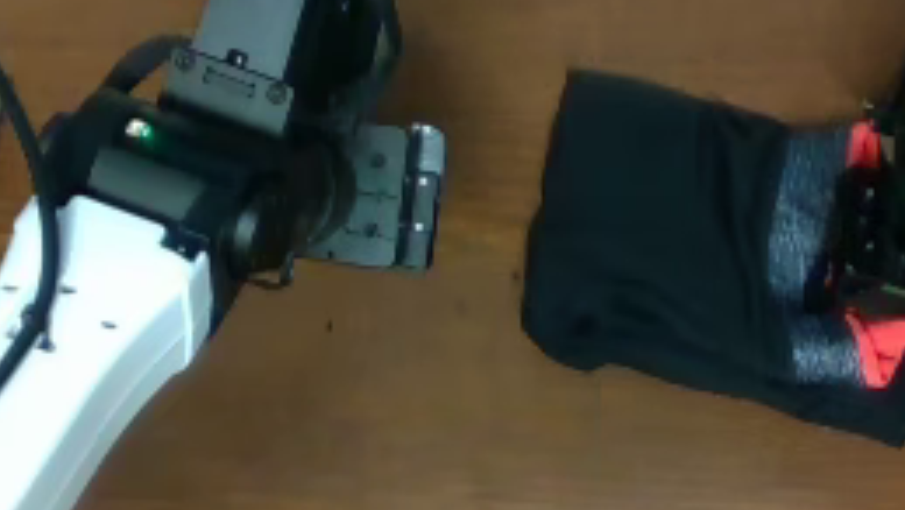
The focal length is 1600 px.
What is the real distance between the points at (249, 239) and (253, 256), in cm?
1.2
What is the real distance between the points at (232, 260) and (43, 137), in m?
0.08
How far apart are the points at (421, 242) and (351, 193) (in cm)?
4.3
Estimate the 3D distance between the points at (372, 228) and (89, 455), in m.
0.23
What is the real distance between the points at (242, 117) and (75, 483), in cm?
16.0
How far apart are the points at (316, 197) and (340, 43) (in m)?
0.07
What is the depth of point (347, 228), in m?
0.72
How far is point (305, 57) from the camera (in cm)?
60.9
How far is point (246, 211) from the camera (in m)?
0.55
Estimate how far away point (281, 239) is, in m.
0.59
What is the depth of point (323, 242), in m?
0.72
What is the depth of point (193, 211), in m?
0.53
